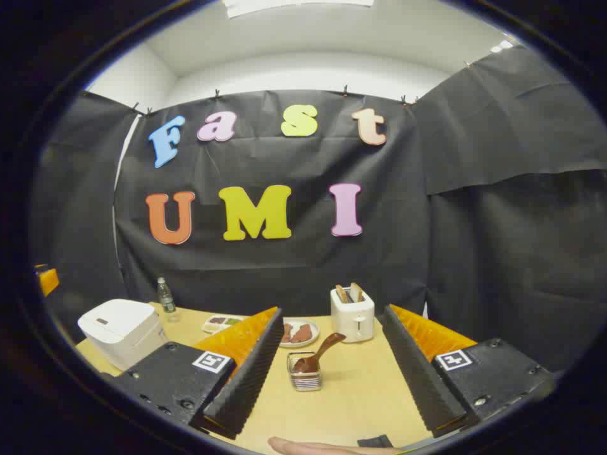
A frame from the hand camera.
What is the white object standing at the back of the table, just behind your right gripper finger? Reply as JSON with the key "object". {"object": "toaster"}
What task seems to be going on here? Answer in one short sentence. Someone seems to be handling food and kitchen items on a table with a gripper.
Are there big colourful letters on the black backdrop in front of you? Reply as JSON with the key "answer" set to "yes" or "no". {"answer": "yes"}
How far does the camera sit from the toaster at column 353, row 316? Round it. Say it as you would aloud. Fifty-seven centimetres.
How far into the scene is the small tray at column 222, row 323, counting from the camera? Round it. Say it as you would aloud. Seventy-two centimetres.
